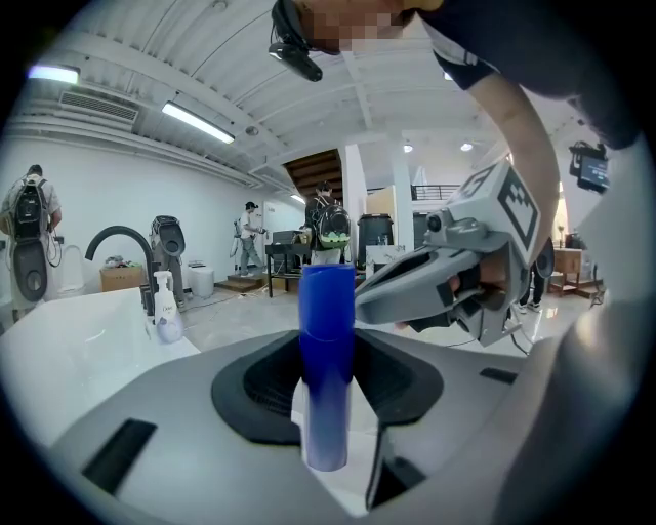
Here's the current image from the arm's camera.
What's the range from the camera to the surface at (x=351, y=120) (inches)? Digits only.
80.5
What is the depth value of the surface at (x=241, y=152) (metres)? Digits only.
2.627
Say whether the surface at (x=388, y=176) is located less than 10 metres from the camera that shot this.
yes
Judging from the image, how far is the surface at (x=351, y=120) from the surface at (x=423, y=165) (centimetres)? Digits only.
626.2
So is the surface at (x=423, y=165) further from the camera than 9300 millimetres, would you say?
no
